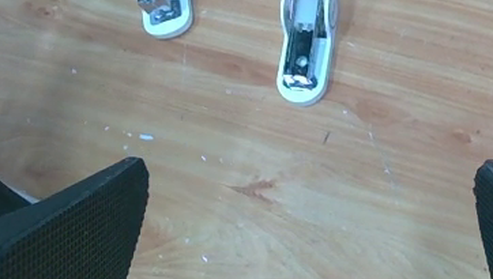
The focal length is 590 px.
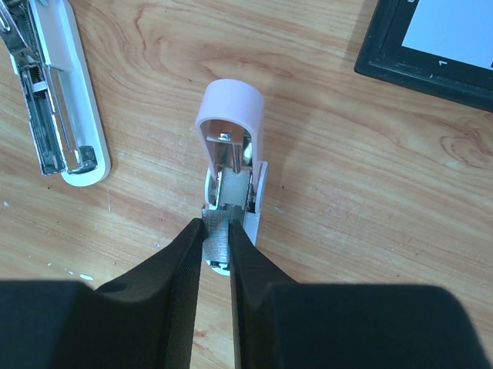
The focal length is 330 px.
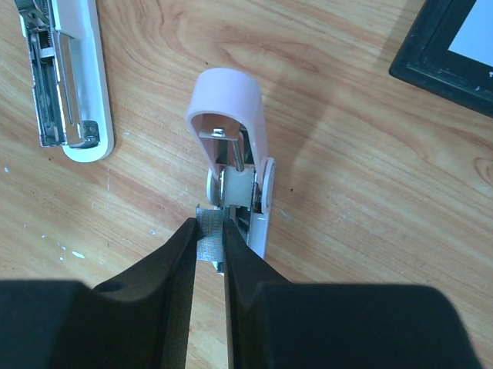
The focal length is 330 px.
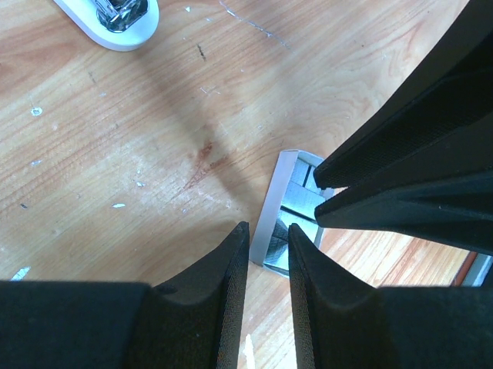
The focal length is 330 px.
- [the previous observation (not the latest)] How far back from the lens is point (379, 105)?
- approximately 152 millimeters
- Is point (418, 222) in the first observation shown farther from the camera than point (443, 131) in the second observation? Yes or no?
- yes
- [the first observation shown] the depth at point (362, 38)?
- approximately 324 millimeters
